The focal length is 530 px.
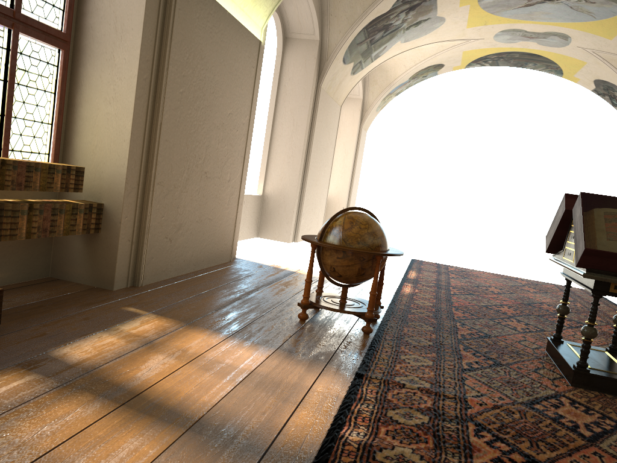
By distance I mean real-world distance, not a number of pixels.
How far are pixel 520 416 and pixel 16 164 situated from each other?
5.00 metres

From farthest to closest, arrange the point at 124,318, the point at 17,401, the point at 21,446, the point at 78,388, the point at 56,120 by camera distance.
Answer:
1. the point at 56,120
2. the point at 124,318
3. the point at 78,388
4. the point at 17,401
5. the point at 21,446

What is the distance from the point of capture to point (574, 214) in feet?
18.3

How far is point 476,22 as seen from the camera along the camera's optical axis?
16395 mm

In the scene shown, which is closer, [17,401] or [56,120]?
[17,401]

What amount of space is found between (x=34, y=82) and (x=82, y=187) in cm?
125

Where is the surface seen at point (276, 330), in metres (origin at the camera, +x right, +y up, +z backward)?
(-0.36, -0.97, -5.89)

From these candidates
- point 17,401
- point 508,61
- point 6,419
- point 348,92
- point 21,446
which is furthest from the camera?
point 508,61

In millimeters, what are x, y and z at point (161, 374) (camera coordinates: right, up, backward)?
(-1144, -1032, -4165)

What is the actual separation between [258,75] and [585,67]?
14511 mm

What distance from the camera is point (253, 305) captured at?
6.79 meters

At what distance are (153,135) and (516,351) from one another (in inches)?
203

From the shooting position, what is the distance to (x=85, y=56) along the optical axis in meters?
6.35

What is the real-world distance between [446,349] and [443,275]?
21.1ft

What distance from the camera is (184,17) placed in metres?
6.81

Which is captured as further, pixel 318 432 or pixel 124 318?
pixel 124 318

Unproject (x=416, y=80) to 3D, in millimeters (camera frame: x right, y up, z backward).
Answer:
(4450, 6650, -21980)

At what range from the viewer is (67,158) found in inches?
256

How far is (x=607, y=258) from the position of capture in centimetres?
500

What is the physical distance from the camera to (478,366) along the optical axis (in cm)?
556

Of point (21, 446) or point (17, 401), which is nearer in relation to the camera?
point (21, 446)

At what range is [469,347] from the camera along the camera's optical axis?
20.6 feet

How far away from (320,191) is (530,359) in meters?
10.8
